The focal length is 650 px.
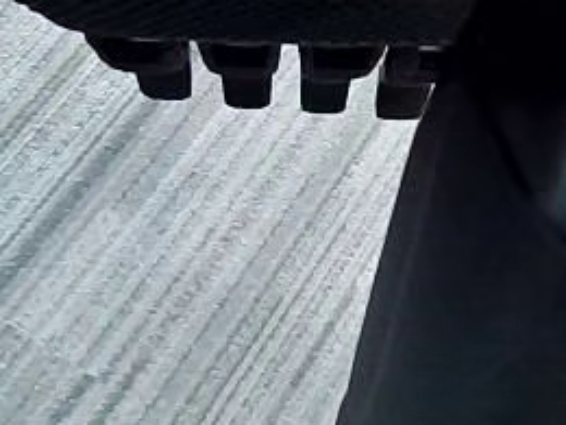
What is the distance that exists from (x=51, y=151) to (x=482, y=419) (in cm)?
50.3

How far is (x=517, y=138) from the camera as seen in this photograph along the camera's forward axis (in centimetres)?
4.5

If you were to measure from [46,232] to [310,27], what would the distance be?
472mm

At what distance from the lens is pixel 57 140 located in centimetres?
50.8

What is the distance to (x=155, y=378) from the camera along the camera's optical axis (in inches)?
20.31

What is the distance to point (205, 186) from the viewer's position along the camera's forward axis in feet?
1.758

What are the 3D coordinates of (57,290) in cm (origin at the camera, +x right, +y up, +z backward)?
(-17.1, -5.9, -50.0)

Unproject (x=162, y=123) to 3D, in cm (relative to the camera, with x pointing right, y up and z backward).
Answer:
(-9.9, 7.3, -52.9)

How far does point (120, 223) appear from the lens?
0.515 meters

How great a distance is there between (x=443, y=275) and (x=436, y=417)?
0.011 metres

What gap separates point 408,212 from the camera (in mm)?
65

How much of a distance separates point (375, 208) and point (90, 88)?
264mm

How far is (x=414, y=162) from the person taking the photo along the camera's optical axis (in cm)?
6.5

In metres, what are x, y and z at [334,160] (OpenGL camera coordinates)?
(0.045, 0.047, -0.574)

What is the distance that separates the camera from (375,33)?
0.067 meters

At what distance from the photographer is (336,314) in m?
0.568

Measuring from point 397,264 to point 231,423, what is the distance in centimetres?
50.4
